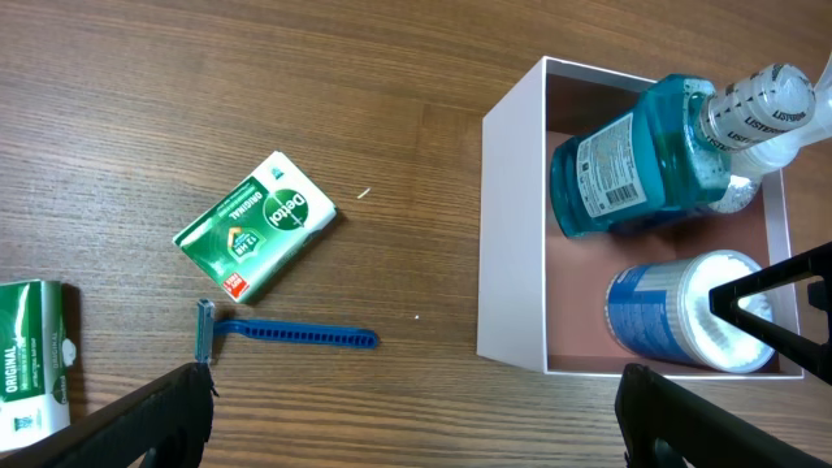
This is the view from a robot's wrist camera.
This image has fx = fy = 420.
In the pointing direction, the distance still to close between the jaws and the white cap at column 761, row 160 is 16.1 cm.
Looking down the gripper's axis, the fingertips are behind the green soap carton at column 276, row 212 by 17.5 cm.
The gap from the gripper tips to the blue mouthwash bottle at column 642, row 168 is around 21.9 cm.
Relative to my fingers, the white cap at column 761, row 160 is on my right.
